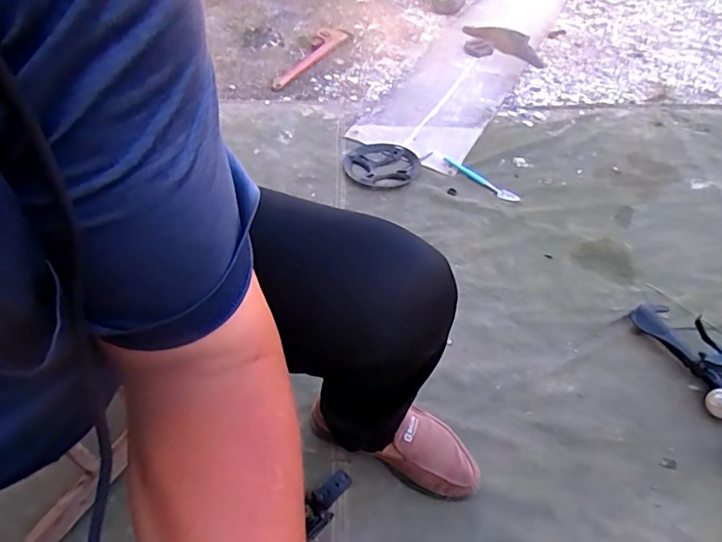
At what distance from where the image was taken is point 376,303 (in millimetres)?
439

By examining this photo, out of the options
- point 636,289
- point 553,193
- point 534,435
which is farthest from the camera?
point 553,193

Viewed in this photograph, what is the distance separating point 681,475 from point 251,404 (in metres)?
0.77

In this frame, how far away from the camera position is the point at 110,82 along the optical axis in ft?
0.56

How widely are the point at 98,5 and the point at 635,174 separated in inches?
51.94

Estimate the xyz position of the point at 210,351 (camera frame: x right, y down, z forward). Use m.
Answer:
(-0.079, 0.043, 0.276)

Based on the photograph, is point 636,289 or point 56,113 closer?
point 56,113

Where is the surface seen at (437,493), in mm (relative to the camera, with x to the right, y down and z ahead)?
(109, 315, 739)

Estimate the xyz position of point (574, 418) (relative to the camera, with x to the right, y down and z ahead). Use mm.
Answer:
(341, 235, 834)

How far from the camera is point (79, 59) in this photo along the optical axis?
0.16 meters

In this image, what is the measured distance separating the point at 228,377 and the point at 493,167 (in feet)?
3.52

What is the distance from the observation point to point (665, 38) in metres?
1.73

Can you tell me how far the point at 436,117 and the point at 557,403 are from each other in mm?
834

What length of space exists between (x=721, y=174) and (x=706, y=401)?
2.184 feet

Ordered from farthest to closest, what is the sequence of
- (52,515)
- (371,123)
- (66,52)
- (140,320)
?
(371,123), (52,515), (140,320), (66,52)

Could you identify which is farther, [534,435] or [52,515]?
[534,435]

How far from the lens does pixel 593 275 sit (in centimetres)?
102.6

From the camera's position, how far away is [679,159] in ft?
4.19

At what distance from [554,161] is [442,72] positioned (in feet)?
1.69

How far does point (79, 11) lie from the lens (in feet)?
0.49

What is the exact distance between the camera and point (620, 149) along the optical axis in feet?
4.32

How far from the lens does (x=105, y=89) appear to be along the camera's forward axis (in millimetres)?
171

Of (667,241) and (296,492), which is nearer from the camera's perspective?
(296,492)
